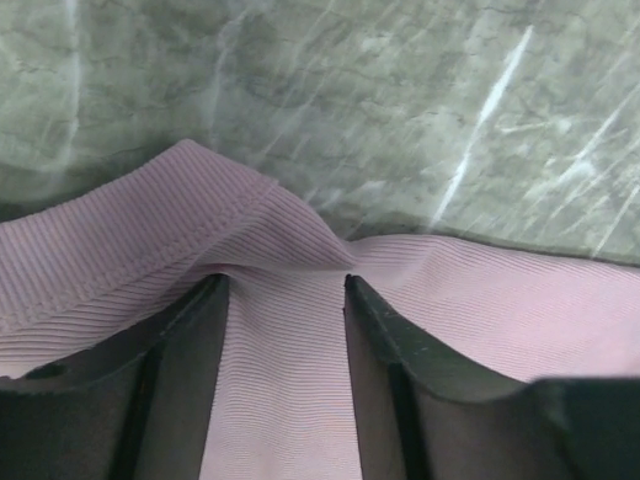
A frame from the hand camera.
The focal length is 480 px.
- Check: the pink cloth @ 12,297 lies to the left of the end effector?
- Yep
